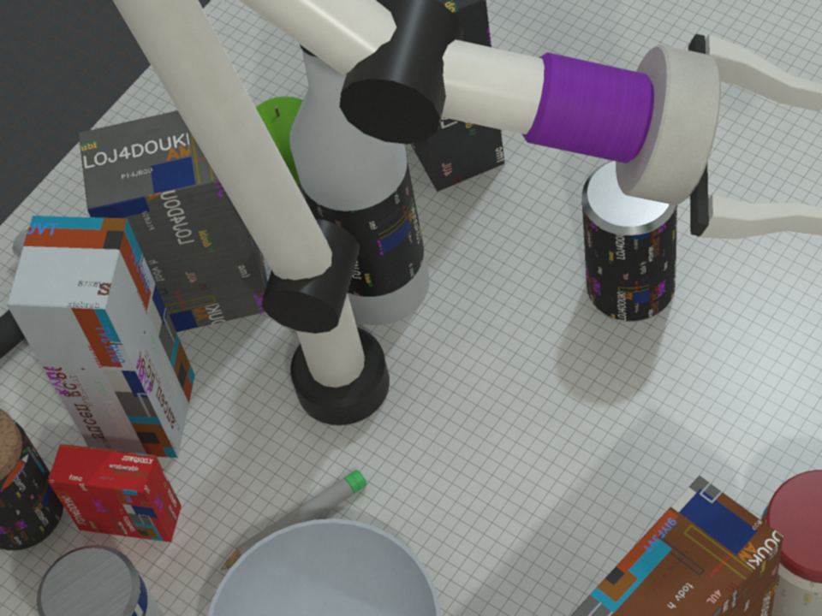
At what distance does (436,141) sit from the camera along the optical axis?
4.394 ft

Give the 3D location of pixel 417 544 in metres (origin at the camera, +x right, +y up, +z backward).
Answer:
(0.004, -0.165, -1.232)

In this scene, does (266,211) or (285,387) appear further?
(285,387)

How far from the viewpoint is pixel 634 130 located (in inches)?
35.82

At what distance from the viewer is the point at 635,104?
908 millimetres

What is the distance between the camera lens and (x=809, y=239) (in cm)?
132.9

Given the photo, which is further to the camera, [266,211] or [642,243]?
[642,243]

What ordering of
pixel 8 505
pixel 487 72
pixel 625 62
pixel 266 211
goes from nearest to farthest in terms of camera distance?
pixel 487 72, pixel 266 211, pixel 8 505, pixel 625 62

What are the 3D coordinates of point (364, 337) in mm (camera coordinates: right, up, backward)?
(-34, -21, -1286)

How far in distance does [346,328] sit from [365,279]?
73 millimetres

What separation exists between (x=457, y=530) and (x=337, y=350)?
0.15 metres

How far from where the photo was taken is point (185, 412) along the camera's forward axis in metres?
1.30

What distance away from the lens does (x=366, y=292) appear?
4.242ft

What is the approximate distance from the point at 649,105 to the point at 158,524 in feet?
1.66

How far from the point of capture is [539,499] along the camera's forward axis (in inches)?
48.83

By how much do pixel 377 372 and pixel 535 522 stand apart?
0.16 m

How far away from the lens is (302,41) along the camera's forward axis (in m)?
0.89
